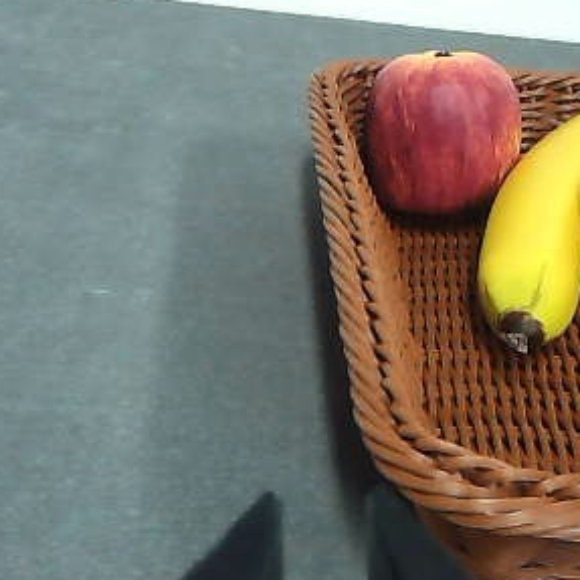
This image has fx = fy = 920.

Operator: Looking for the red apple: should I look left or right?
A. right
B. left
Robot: A
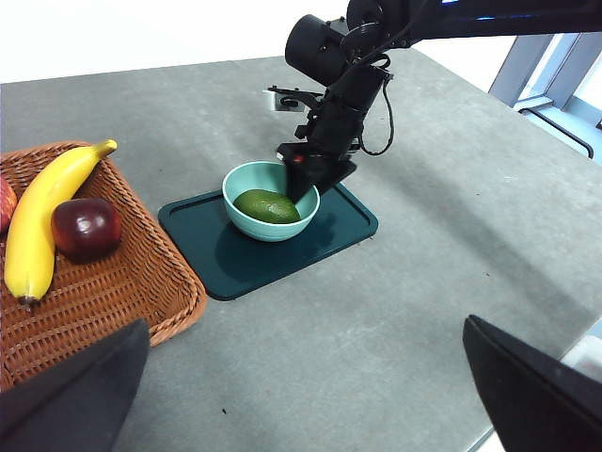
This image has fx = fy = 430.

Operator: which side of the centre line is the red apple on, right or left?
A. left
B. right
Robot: A
